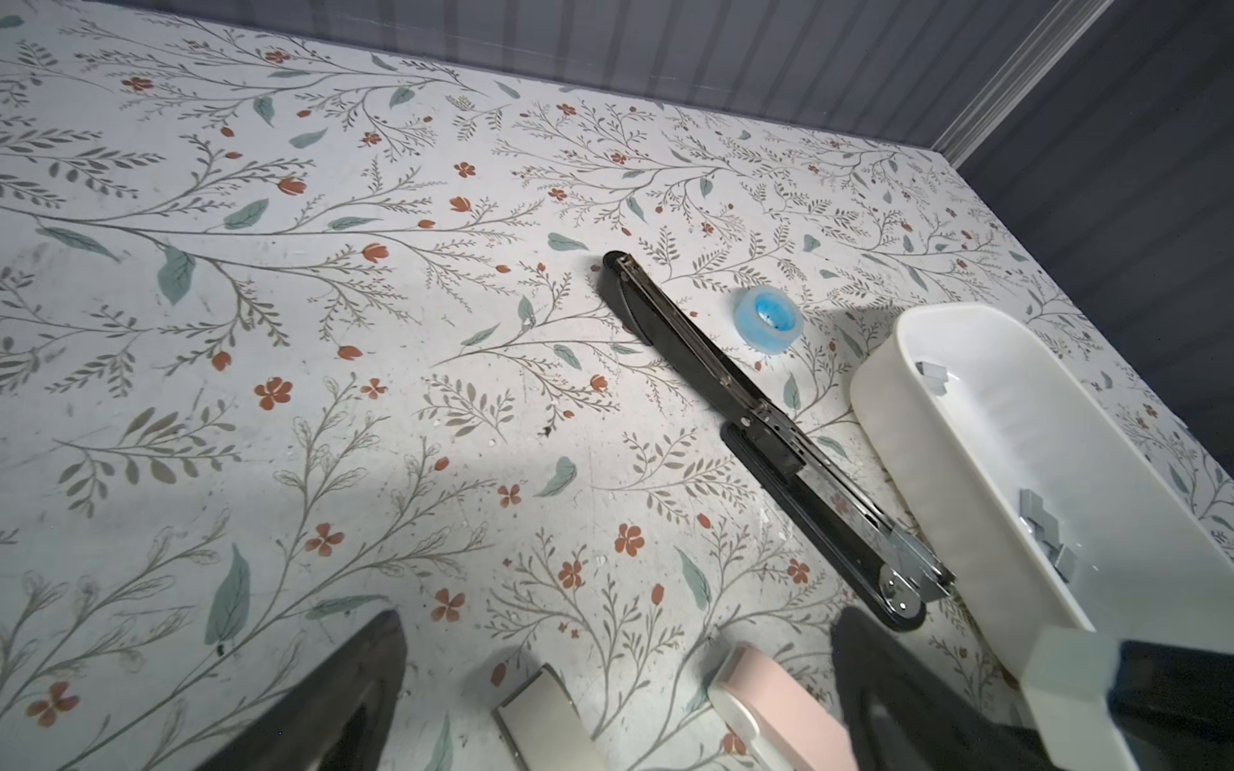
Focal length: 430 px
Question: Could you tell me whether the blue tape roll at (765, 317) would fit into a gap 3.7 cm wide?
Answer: no

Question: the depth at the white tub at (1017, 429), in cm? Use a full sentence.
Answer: Seen from the camera, the white tub at (1017, 429) lies at a depth of 35.4 cm.

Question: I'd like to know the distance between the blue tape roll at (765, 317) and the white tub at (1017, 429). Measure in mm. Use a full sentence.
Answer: The blue tape roll at (765, 317) and the white tub at (1017, 429) sit about 224 mm from each other.

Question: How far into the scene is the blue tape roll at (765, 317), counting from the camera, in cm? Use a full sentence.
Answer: The camera is separated from the blue tape roll at (765, 317) by 35.6 cm.

